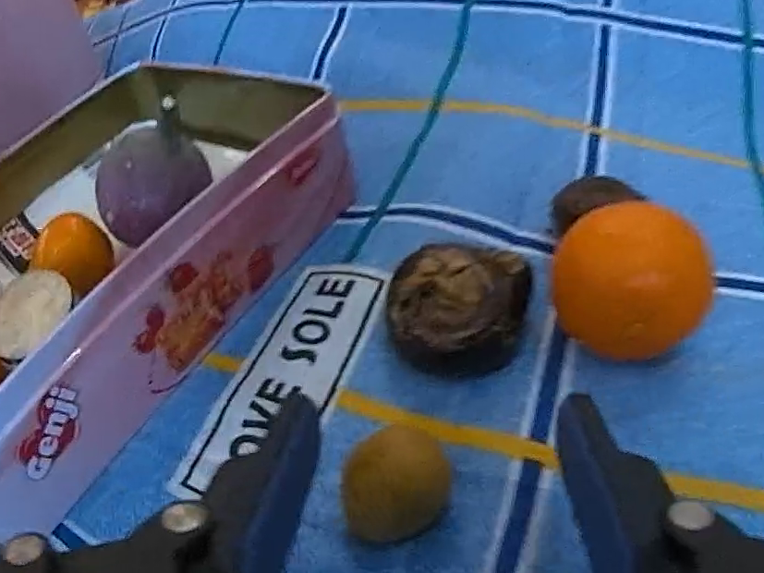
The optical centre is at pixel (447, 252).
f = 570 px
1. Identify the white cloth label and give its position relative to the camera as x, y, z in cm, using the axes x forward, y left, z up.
16.9, 4.0, -3.0
